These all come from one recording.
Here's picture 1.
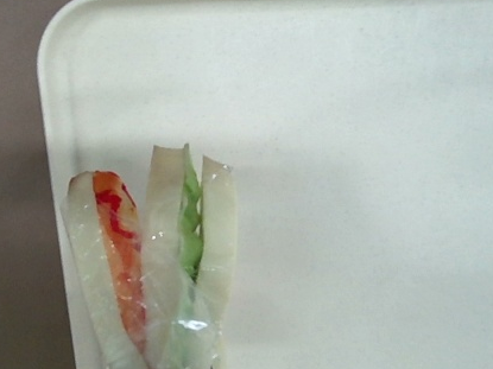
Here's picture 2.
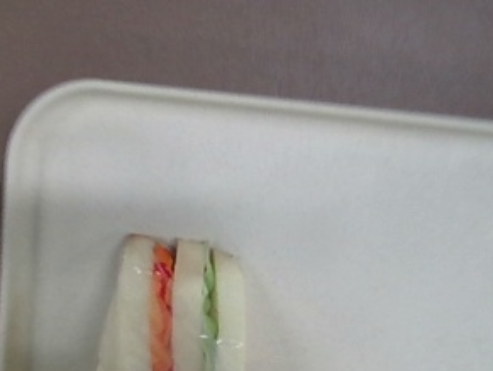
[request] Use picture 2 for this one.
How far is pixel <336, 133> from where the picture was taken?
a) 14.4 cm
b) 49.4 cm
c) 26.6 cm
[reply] c
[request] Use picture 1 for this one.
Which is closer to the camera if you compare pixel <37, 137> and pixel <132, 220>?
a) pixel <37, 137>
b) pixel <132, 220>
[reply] b
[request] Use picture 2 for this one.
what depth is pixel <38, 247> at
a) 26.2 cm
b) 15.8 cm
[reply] a
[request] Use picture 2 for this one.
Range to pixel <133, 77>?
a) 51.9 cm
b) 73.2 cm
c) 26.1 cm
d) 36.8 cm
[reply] c
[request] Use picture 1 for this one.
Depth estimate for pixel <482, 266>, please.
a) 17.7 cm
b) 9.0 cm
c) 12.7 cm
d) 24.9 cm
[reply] d
